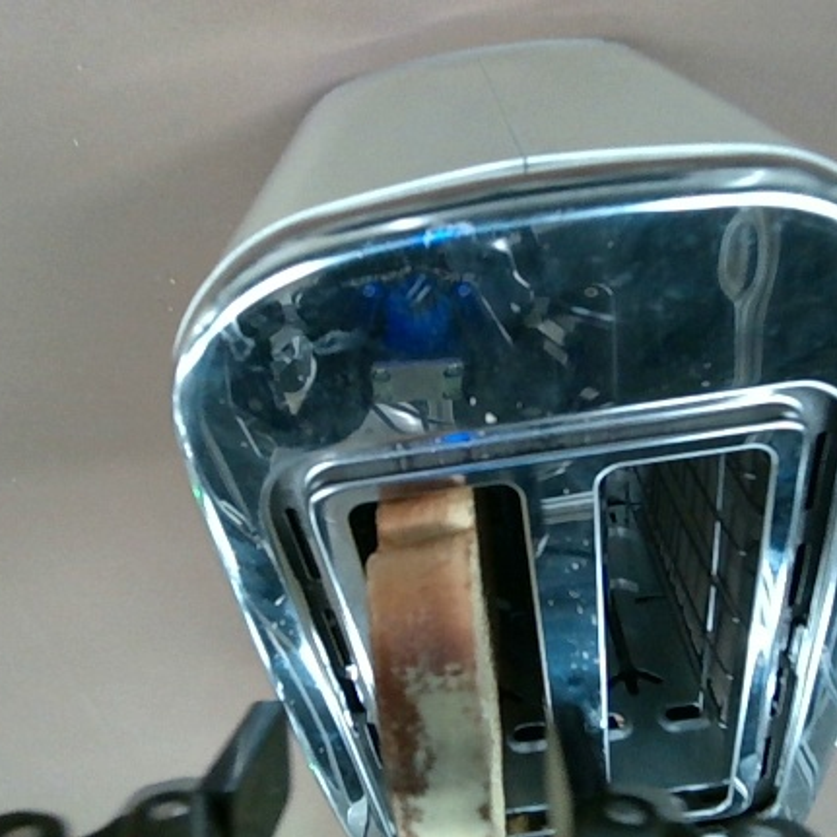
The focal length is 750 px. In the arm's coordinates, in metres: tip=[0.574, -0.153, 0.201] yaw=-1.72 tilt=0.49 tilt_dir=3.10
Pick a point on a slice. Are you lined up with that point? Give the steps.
Slice: at (422, 804)
Where the gripper would land: (423, 742)
Offset right in the image ≈ -0.001 m
Offset up in the image ≈ -0.003 m
Image right, in the arm's axes = (cos(yaw), sin(yaw)) = (cos(-1.72), sin(-1.72)) = (-0.149, -0.989)
Image up, in the arm's axes = (-sin(yaw), cos(yaw)) = (0.989, -0.149)
Move = offset right · image right + offset up · image up = -0.001 · (-0.149, -0.989) + (-0.003) · (0.989, -0.149) = (-0.003, 0.001) m
Goal = tip + move = (0.574, -0.153) + (-0.003, 0.001) = (0.571, -0.152) m
Distance to move = √((-0.003)² + 0.001²) = 0.003 m
Lined up (within 0.02 m)? 0.003 < 0.02, so yes
